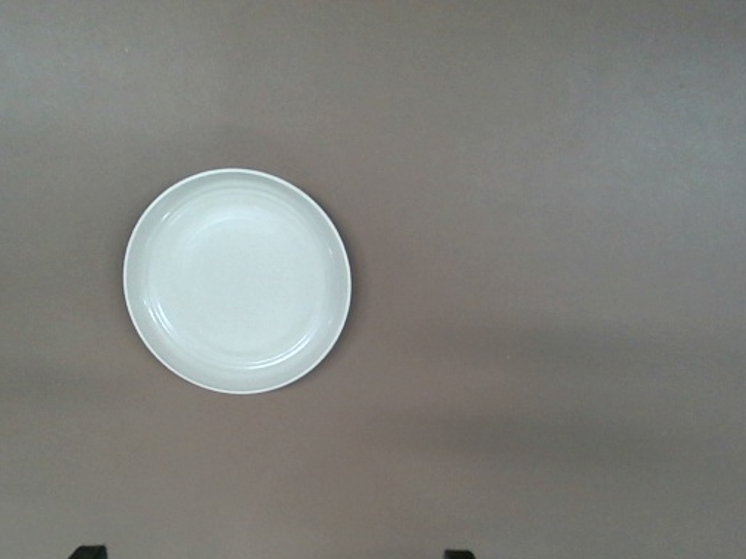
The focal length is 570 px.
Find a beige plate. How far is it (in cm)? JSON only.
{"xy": [236, 281], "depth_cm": 51.7}
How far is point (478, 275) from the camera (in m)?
0.517
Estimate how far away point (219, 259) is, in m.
0.511
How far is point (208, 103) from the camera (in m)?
0.478
